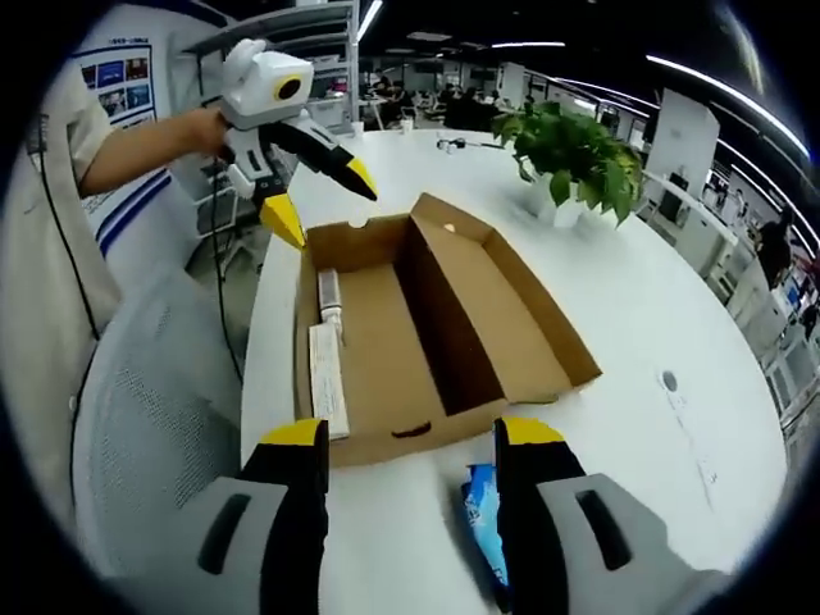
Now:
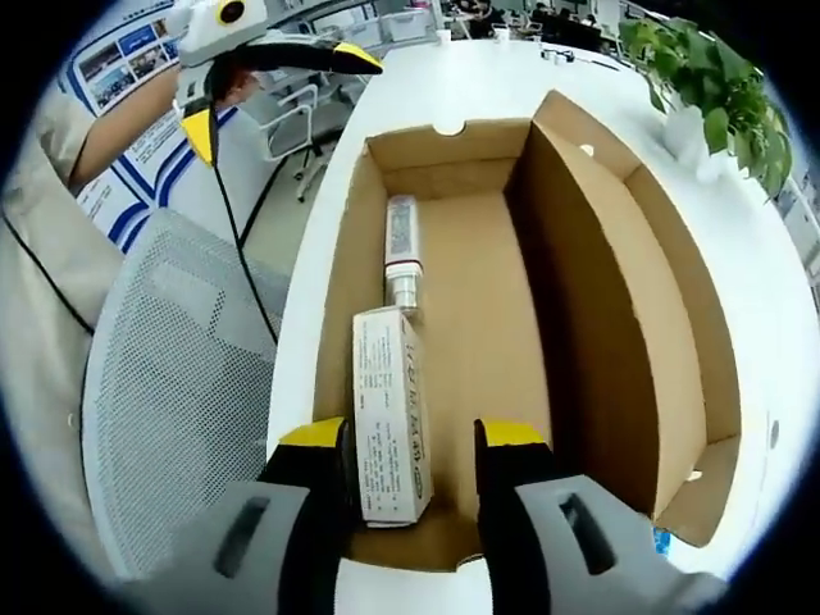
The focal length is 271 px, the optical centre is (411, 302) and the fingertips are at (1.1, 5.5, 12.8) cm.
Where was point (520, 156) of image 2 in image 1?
[403, 239]
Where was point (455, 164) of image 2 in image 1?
[361, 246]
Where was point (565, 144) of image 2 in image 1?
[432, 228]
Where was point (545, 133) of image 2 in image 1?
[417, 224]
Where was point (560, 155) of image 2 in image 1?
[425, 237]
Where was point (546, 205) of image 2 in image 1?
[419, 268]
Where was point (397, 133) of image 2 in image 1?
[325, 227]
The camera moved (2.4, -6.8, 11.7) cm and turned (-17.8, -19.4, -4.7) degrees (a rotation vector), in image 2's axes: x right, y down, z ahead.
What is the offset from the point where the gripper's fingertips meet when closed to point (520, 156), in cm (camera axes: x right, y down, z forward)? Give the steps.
Same point in image 1: (403, 239)
Lens distortion: too large to triangulate
Depth ~ 21.3 cm
Right of the camera ~ 10.3 cm
Down from the camera ~ -13.7 cm
From the fingertips = (right, down, depth) - fingertips = (10.3, -13.7, 21.3) - (1.1, 5.5, 12.8) = (9.2, -19.2, 8.5) cm
Between the fingers? no
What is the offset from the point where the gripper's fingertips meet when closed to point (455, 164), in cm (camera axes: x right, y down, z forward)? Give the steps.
Same point in image 1: (361, 246)
Lens distortion: too large to triangulate
Depth ~ 22.8 cm
Right of the camera ~ 4.1 cm
Down from the camera ~ -13.0 cm
From the fingertips = (right, down, depth) - fingertips = (4.1, -13.0, 22.8) - (1.1, 5.5, 12.8) = (3.0, -18.5, 10.0) cm
Between the fingers? no
